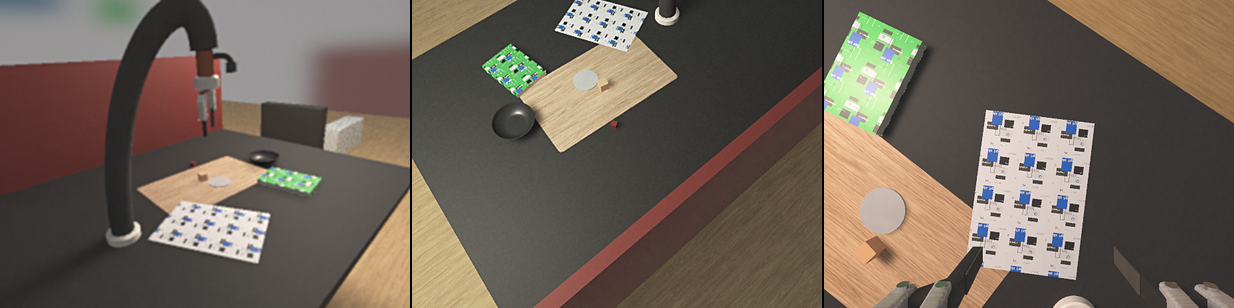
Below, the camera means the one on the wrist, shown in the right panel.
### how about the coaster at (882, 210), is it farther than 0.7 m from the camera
no

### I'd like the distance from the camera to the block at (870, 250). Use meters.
0.391

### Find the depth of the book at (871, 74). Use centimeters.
41.0

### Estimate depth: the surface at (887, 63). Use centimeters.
41.0

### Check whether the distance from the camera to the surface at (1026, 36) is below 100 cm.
yes

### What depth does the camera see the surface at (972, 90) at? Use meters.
0.424

